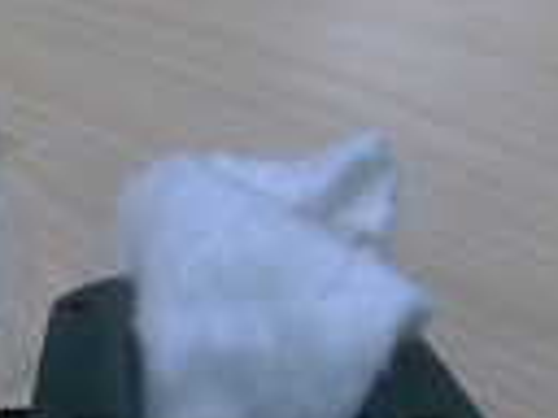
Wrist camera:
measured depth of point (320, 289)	0.093 meters.
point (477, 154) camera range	0.277 meters.
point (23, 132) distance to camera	0.300 meters.
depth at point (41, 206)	0.274 meters.
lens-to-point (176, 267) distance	0.097 meters.
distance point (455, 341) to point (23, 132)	0.152 meters.
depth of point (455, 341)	0.232 meters.
